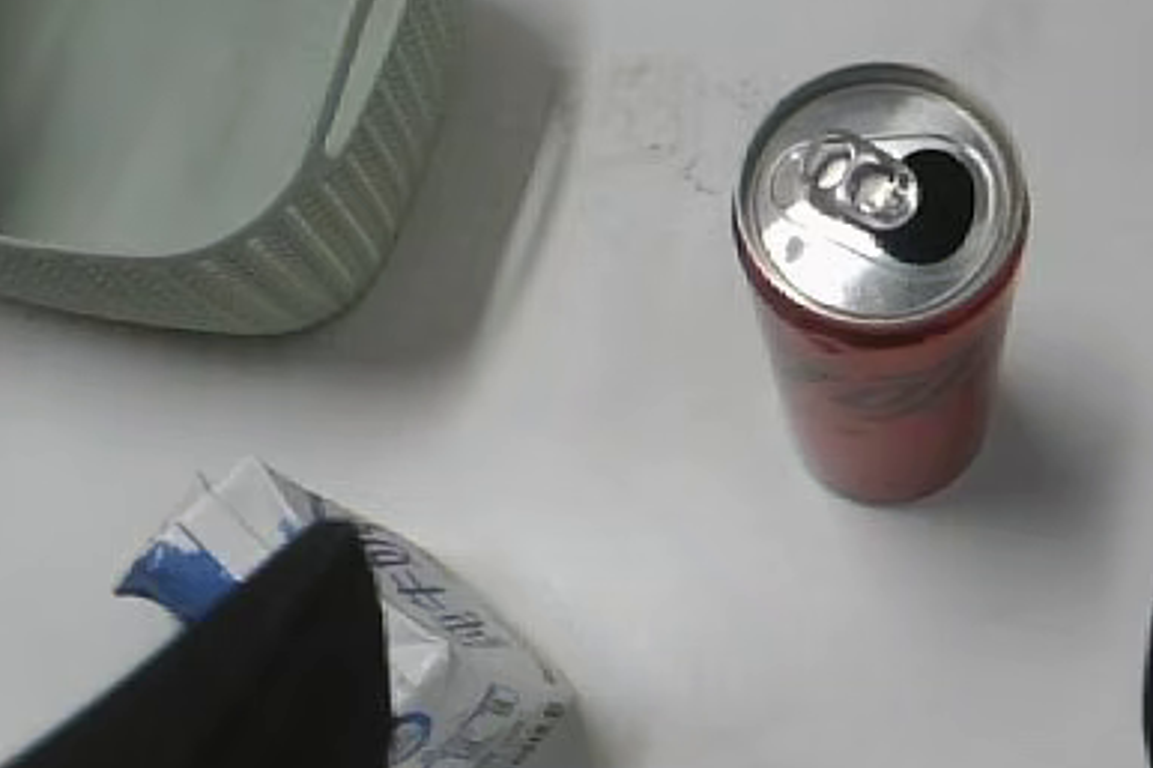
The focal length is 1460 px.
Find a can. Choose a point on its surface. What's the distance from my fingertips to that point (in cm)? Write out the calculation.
Where the fingertips would meet: at (772, 635), depth ≈ 12.1 cm
Can: at (882, 210), depth ≈ 26.9 cm
Forward = object depth - fingertip depth = 26.9 - 12.1 = 14.8 cm
Right of the fingertips ≈ 1.9 cm
Down from the fingertips ≈ -4.7 cm
Distance = sqrt(forward^2 + right^2 + down^2) = sqrt(14.8^2 + 1.9^2 + (-4.7)^2) = 15.6 cm
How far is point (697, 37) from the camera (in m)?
0.445
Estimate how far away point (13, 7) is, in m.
0.462
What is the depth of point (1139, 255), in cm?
41.2
